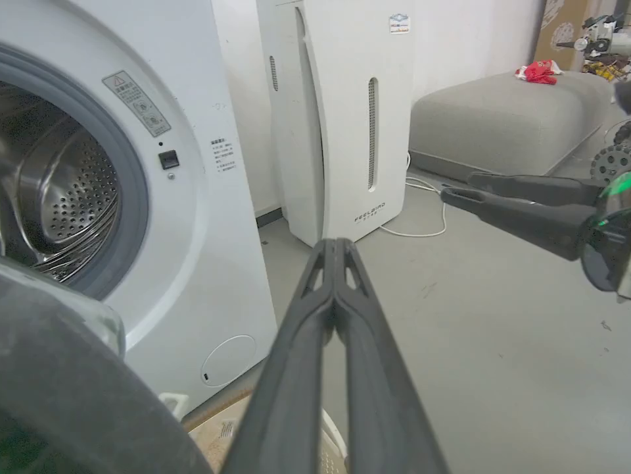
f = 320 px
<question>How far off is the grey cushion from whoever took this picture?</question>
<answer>Approx. 43.0 inches</answer>
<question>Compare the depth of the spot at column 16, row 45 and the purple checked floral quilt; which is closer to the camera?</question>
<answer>Not visible</answer>
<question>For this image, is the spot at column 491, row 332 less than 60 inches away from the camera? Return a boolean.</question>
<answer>True</answer>
